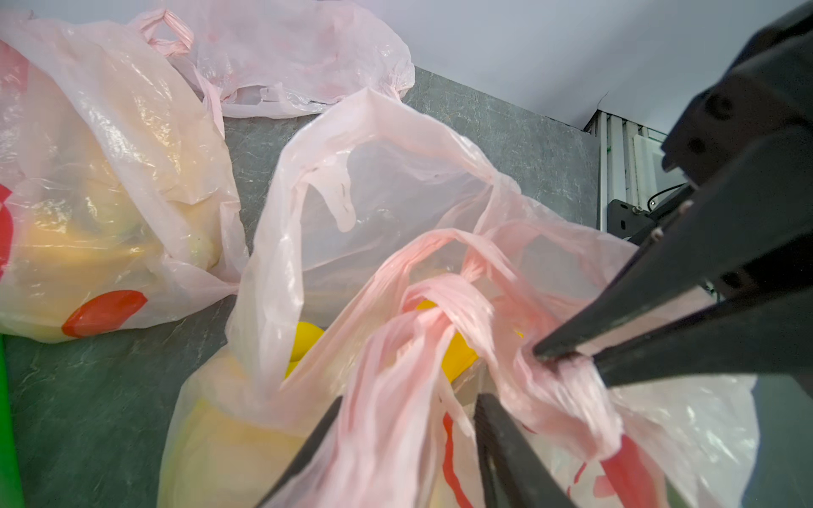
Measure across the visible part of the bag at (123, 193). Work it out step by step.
Real size ~ 21.5 cm
Edge pixels: (123, 26), (123, 327)
Size in pixels = 327 - 26 = 301 px
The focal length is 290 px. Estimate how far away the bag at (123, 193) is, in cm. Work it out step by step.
Distance from the camera = focal length * real size / size in pixels = 290 * 21.5 / 301 = 20.7 cm
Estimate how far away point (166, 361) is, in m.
0.242
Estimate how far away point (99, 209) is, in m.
0.197
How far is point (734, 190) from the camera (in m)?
0.061
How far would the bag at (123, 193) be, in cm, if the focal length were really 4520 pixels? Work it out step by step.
Distance from the camera = focal length * real size / size in pixels = 4520 * 21.5 / 301 = 322.9 cm
